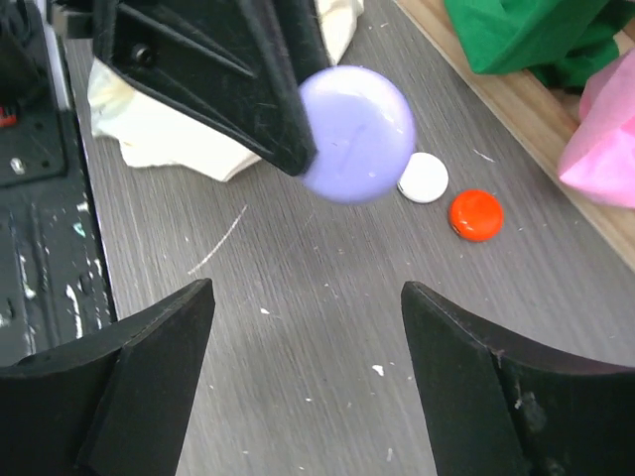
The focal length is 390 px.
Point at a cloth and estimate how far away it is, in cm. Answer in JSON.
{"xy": [596, 164], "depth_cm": 31.9}
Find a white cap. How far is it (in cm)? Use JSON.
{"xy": [424, 180], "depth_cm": 36.2}
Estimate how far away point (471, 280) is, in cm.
35.6
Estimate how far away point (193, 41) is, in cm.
12.9
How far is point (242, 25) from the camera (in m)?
0.122
